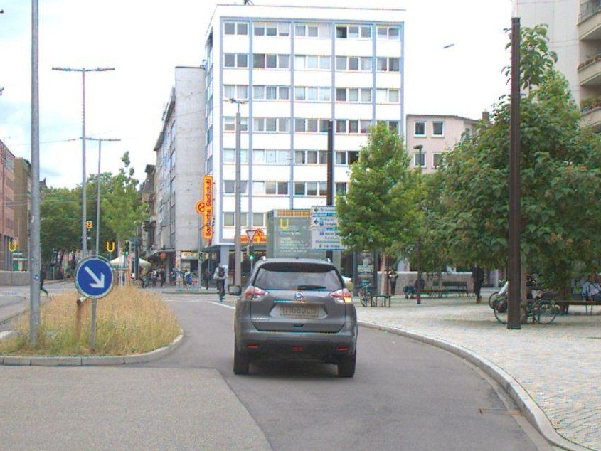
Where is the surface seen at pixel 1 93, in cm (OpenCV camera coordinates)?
(-748, -314, 2846)

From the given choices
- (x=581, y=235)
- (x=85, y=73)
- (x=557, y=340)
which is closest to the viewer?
(x=557, y=340)

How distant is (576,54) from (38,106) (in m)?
58.9

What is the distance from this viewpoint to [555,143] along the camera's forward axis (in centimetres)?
3220

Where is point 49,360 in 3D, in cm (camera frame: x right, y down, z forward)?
(-391, 200, 1769)

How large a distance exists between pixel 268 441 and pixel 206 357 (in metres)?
10.4

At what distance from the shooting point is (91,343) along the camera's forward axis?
62.5 ft

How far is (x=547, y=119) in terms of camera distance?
3221cm

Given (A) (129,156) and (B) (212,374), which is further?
(A) (129,156)

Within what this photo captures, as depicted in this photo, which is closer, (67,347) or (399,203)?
(67,347)

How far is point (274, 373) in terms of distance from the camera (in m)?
17.4

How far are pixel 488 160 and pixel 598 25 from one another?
3952 centimetres

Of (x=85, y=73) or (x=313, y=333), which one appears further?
(x=85, y=73)

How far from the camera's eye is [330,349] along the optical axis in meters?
16.0

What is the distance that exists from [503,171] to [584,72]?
4142cm

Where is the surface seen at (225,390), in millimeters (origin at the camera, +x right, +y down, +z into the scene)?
(-960, 2014, 14647)

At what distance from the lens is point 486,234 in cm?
3198

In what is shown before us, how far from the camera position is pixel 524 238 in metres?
31.7

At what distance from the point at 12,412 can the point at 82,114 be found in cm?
3211

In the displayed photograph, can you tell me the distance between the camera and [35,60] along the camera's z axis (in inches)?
751

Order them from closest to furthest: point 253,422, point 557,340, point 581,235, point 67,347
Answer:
point 253,422 < point 67,347 < point 557,340 < point 581,235

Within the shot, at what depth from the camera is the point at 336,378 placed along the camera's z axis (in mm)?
16770

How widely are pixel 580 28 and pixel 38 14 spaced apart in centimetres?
5800
